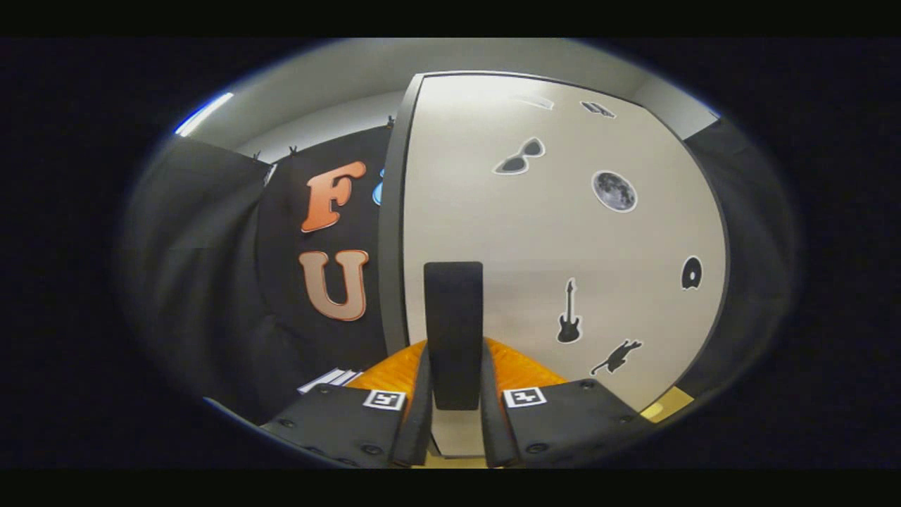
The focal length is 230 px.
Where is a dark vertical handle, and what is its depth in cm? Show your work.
Position in the image: (452, 303)
Edges: (427, 336), (482, 335)
Apparent size = √((482 - 427)² + (336 - 335)²) = 55 px
Real size ≈ 3.0 cm
Depth = focal length × real size / apparent size = 230 × 3.0 / 55 = 12.5 cm
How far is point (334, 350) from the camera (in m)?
0.64
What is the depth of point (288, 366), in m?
0.60
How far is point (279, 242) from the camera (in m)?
0.70
